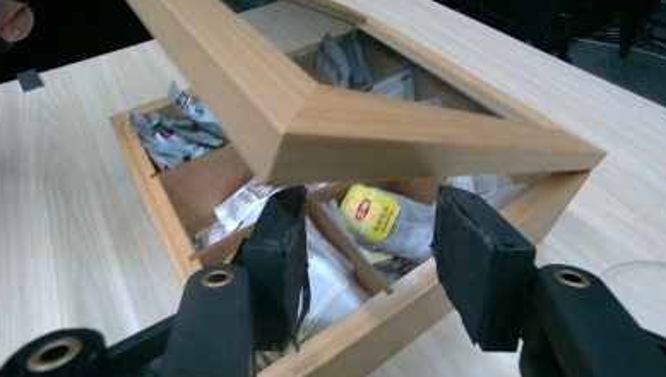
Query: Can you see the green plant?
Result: no
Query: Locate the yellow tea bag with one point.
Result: (368, 211)
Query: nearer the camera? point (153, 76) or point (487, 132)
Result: point (487, 132)
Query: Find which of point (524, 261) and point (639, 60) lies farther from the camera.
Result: point (639, 60)
